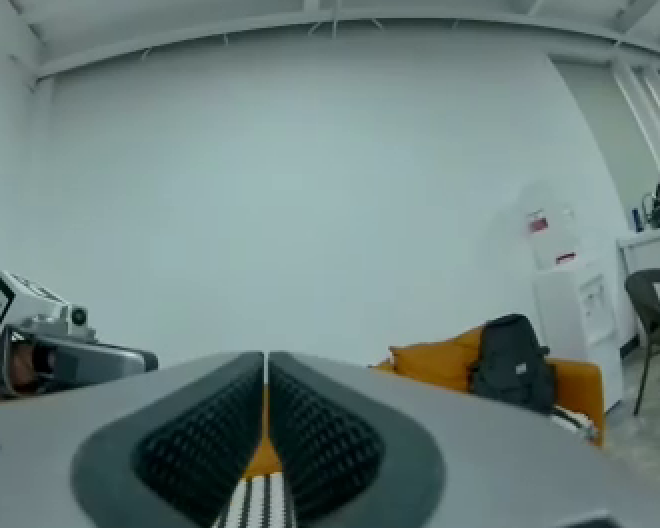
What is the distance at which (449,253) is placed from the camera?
1.638 metres

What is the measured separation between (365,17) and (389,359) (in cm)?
207.9

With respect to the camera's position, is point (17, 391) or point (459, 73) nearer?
point (17, 391)

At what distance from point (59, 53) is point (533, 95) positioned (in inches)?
135.56

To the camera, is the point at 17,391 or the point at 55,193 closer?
the point at 17,391

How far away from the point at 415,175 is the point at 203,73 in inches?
56.57

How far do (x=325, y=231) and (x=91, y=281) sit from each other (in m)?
1.258

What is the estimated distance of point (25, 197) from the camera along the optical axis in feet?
3.946

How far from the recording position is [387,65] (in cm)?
175.1

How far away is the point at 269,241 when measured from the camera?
1.478 meters

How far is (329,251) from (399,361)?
1.977 feet

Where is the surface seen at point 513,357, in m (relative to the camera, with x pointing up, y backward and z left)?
(-0.375, -1.155, -0.718)

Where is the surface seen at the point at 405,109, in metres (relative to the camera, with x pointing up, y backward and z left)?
(0.927, -1.722, -0.494)

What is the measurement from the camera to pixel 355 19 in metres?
1.645

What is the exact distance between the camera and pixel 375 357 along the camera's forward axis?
1.498m

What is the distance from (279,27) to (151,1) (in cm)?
88.0

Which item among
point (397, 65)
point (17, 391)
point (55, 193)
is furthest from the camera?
point (397, 65)

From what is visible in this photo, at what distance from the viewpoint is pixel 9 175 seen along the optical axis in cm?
106.9

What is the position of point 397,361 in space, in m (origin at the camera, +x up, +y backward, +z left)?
(-0.423, -1.351, -0.296)

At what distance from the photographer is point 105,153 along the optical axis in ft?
4.421

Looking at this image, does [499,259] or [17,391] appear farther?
[499,259]

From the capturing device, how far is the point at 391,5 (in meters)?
1.617

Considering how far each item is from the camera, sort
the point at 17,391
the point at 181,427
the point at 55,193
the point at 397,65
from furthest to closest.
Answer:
the point at 397,65 → the point at 55,193 → the point at 17,391 → the point at 181,427
